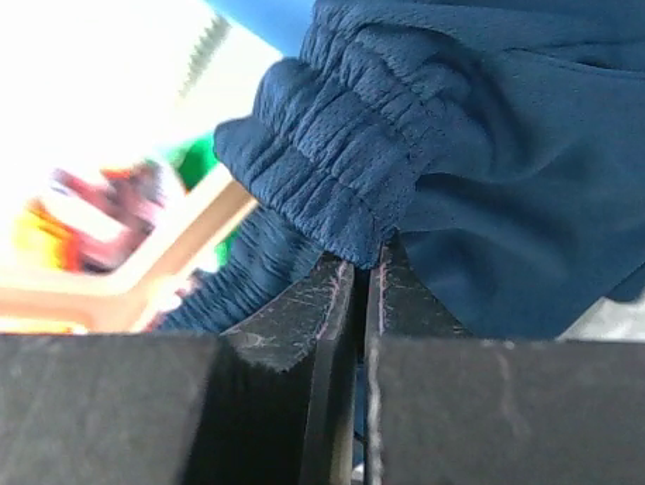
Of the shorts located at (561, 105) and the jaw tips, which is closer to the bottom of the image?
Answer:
the jaw tips
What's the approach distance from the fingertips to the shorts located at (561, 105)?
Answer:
approximately 0.045 m
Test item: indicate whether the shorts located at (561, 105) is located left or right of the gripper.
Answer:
right
